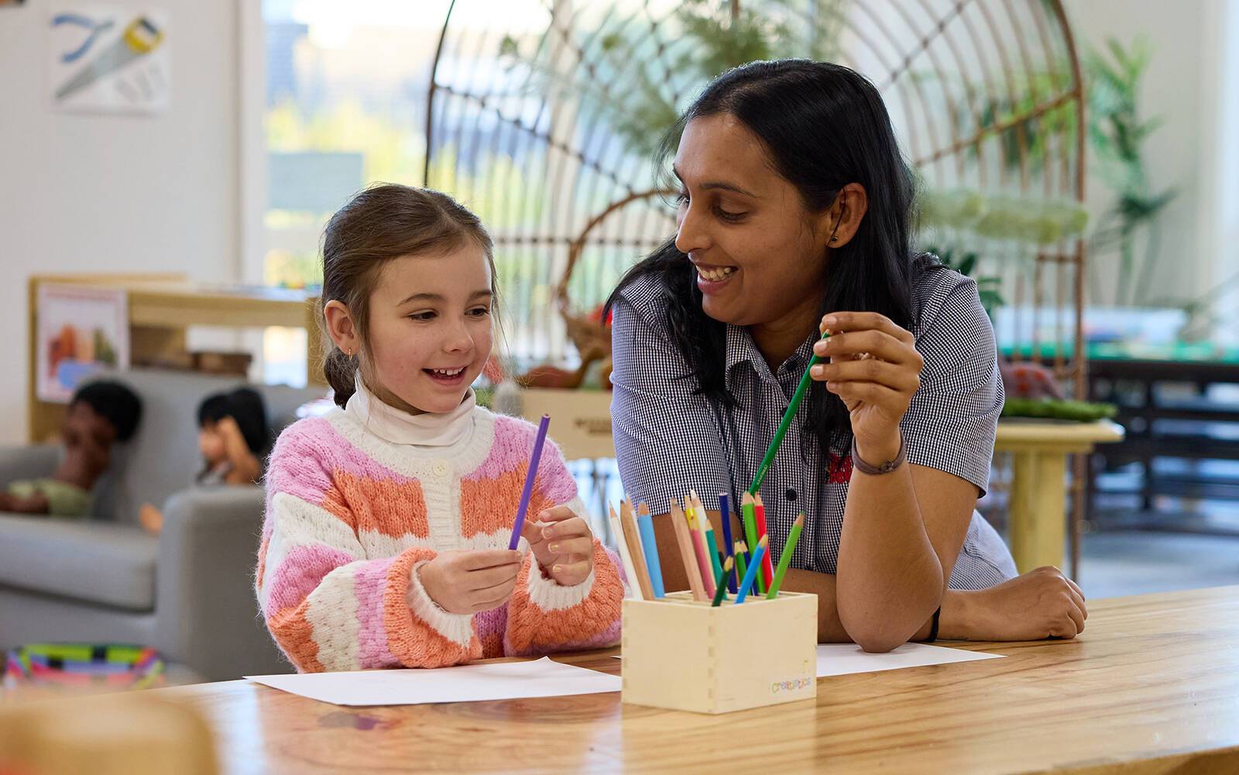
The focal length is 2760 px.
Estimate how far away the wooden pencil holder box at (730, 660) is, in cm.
279.3
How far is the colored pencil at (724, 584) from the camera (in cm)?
277.1
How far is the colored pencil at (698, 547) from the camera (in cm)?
283.1
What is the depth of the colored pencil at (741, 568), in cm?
287.0
